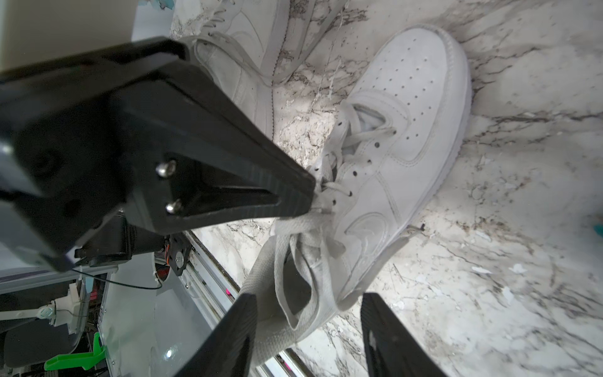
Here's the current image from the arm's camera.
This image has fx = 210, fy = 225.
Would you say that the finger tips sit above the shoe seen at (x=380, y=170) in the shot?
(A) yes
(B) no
B
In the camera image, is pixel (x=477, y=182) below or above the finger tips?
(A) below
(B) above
B
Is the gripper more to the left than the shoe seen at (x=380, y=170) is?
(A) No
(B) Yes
B
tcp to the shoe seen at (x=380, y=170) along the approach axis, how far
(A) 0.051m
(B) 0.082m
B
